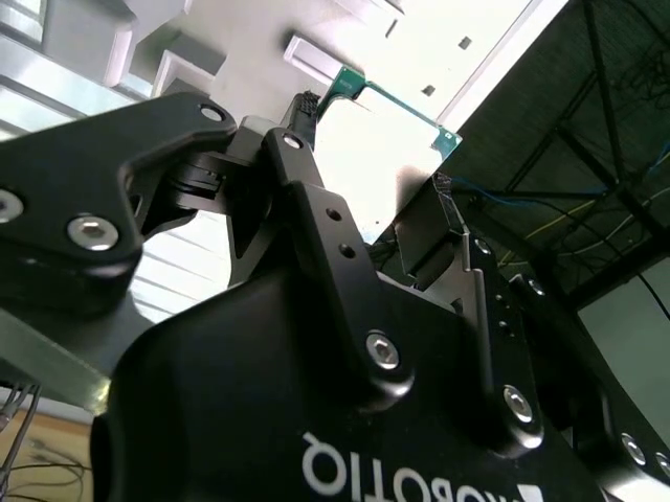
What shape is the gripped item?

Flat and roughly square

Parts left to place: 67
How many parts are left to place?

There are 67 parts left to place.

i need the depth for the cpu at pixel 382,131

around 14.5 centimeters

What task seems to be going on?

A robot gripper is holding a flat green-edged chip, seemingly to move or place it.

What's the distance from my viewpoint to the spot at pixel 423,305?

around 9.8 centimeters

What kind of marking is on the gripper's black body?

Lettering

